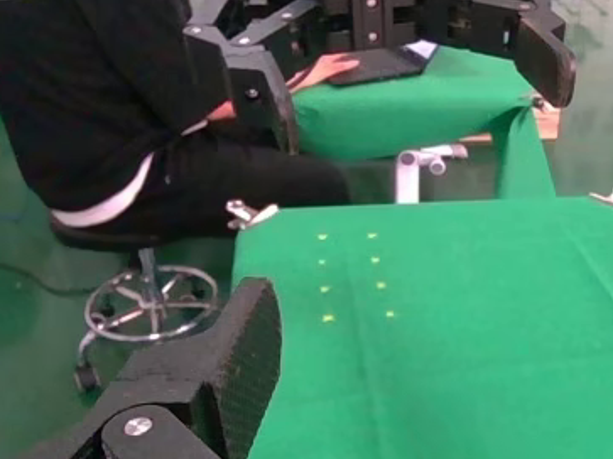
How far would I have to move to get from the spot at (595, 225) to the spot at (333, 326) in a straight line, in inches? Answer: Somewhere around 15.1 inches.
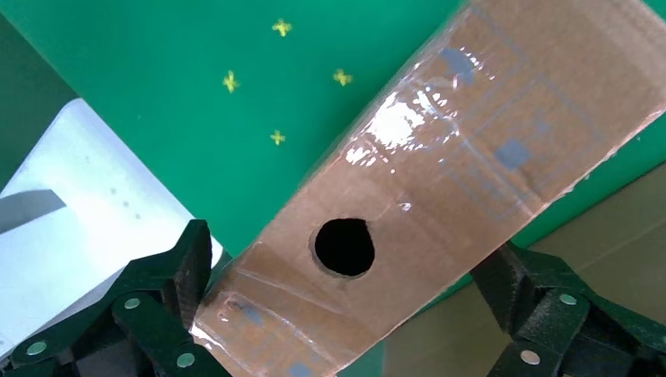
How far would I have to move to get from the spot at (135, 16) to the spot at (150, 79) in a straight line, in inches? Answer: Somewhere around 1.9 inches.
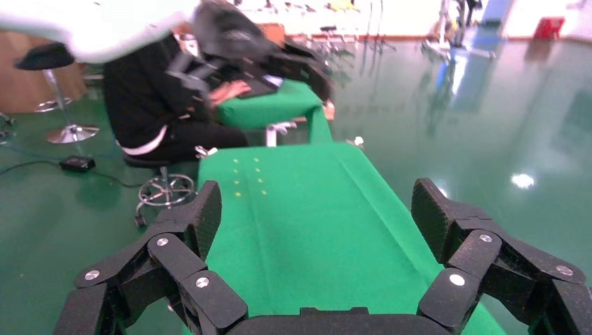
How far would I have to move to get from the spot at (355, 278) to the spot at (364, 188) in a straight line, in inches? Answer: Somewhere around 11.5 inches.
